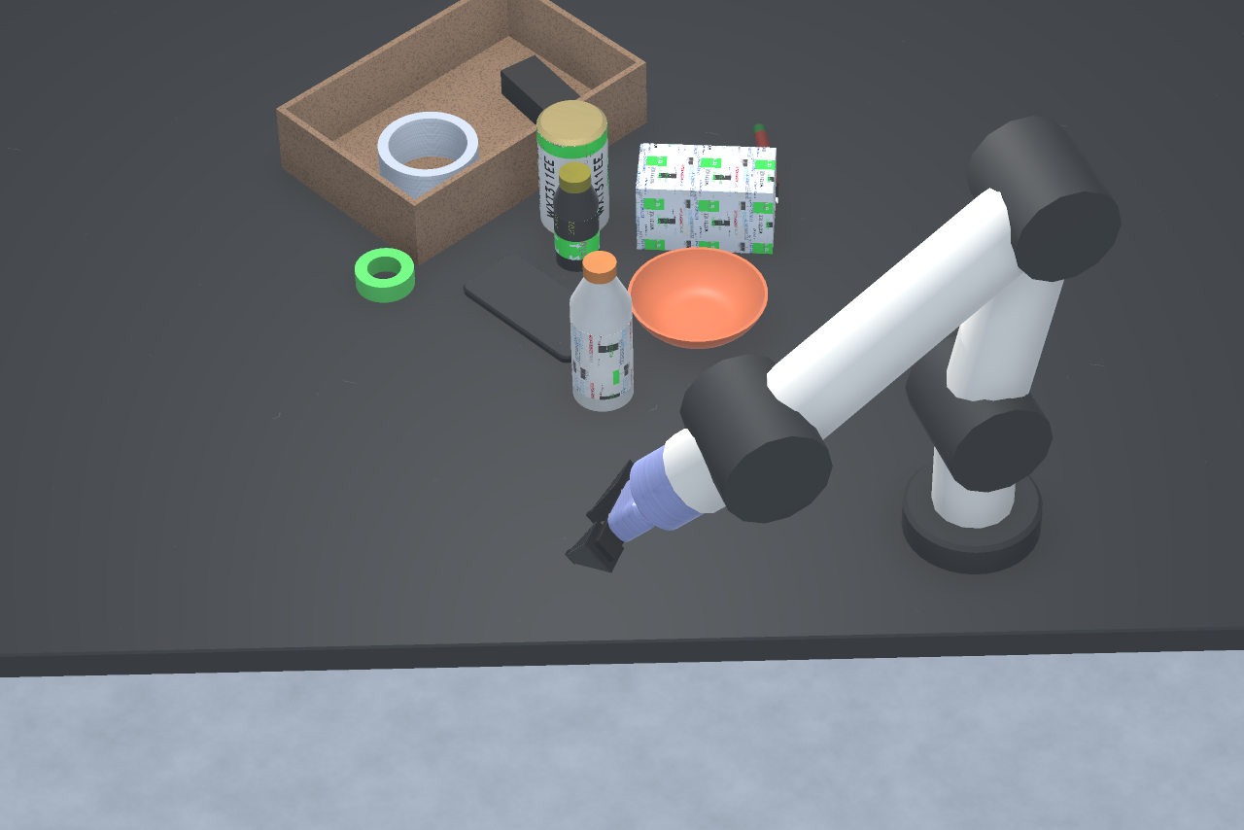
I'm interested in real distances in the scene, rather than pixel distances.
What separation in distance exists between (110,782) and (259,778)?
15.6 centimetres

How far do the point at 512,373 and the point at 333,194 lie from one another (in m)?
0.296

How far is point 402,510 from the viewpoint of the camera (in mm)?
3380

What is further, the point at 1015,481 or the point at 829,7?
the point at 829,7

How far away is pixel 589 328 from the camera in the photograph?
3398 mm

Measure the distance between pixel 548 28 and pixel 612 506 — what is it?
0.787 meters

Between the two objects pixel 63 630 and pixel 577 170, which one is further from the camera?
pixel 577 170

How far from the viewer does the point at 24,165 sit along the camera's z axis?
3.728m

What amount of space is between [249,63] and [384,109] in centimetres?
16.1

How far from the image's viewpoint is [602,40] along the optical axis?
3733 mm

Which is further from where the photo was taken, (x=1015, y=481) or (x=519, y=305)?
(x=519, y=305)

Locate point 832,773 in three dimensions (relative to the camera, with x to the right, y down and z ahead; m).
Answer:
(0.221, 0.376, 4.018)

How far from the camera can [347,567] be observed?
333.2 cm

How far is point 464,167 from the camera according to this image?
364.1 centimetres

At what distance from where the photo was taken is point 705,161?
3596 millimetres

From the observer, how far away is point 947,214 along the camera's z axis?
11.984 feet

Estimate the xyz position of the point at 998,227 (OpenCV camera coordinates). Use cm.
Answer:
(30.2, -15.0, 306.9)
